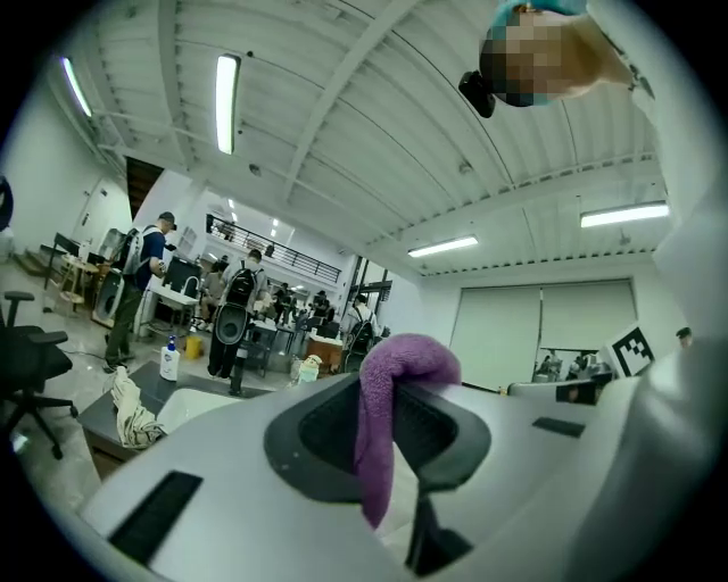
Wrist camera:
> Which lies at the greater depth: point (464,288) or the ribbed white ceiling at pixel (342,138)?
point (464,288)
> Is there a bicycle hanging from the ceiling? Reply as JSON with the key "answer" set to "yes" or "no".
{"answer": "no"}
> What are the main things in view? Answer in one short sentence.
A purple cloth, a pump bottle, an office chair, desks, ceiling lights and several people, some wearing backpacks, are in view.
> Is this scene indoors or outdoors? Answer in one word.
Indoors
